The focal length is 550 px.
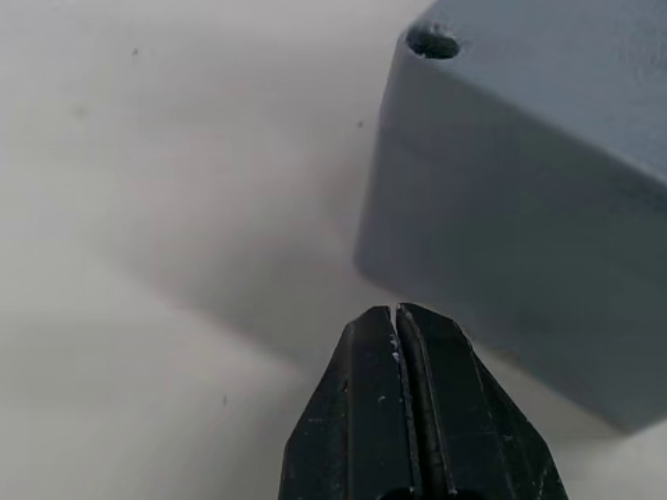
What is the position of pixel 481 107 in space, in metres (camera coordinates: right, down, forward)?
(0.020, -0.019, 0.073)

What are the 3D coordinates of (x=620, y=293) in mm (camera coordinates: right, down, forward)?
(43, 7, 80)

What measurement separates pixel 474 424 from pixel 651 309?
0.037 metres

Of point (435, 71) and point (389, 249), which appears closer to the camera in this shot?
point (435, 71)

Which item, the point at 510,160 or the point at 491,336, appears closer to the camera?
the point at 510,160

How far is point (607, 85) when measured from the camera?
75 mm

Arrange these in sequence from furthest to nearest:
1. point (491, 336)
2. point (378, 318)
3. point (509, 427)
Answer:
point (491, 336), point (378, 318), point (509, 427)

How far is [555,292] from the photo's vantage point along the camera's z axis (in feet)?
0.287

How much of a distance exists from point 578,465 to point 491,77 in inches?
2.93

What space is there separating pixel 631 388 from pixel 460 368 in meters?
0.045

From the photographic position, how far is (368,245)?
0.364ft

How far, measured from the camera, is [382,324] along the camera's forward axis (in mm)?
85

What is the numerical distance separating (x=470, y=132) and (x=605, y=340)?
0.043 meters

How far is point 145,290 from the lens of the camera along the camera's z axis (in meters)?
0.114

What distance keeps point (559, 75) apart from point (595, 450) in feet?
0.235

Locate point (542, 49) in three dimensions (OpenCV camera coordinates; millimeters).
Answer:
(29, -28, 77)

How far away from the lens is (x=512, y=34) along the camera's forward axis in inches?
3.11

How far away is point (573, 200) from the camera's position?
75mm

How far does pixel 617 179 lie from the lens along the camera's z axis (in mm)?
70

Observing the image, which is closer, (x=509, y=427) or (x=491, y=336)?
(x=509, y=427)

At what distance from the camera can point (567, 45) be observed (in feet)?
0.258

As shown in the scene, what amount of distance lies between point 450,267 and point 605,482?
0.051 m

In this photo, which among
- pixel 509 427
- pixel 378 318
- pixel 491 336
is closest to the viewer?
pixel 509 427
